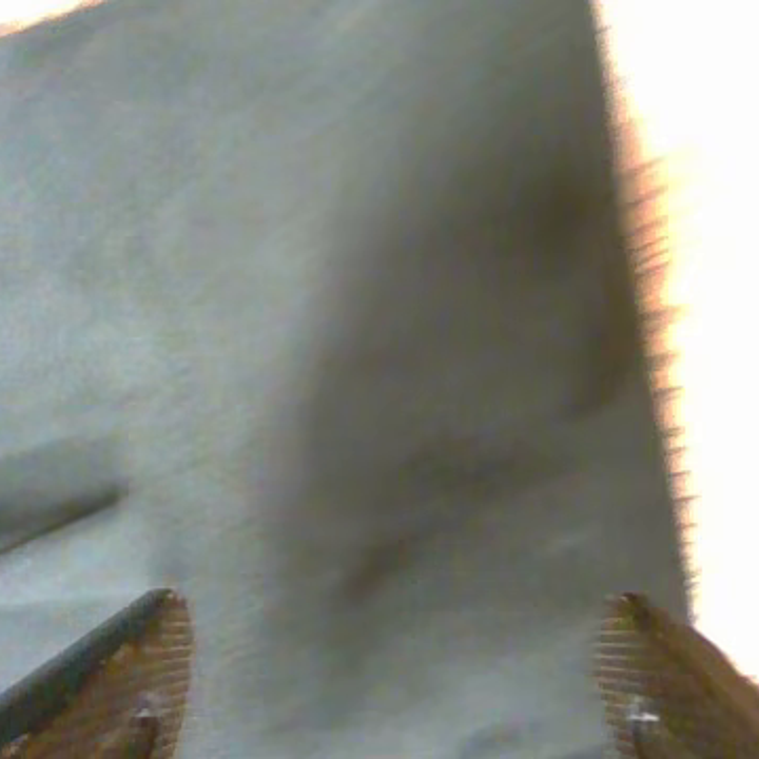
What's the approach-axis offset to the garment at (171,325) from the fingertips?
2.9 in
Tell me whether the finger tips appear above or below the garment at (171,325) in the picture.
Below
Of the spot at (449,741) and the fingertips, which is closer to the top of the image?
The fingertips
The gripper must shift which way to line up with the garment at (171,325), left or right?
Left
